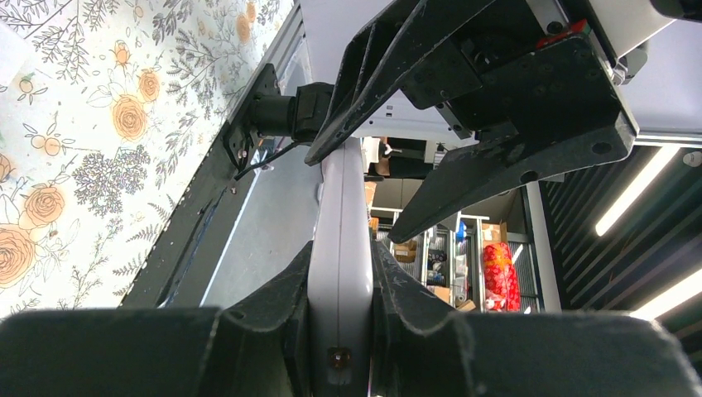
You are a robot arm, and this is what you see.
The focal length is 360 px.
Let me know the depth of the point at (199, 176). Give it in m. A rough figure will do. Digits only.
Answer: 0.4
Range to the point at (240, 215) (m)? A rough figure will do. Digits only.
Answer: 0.5
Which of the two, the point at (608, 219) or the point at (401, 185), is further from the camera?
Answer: point at (401, 185)
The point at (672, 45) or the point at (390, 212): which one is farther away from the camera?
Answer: point at (390, 212)
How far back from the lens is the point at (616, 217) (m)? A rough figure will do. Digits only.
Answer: 3.3
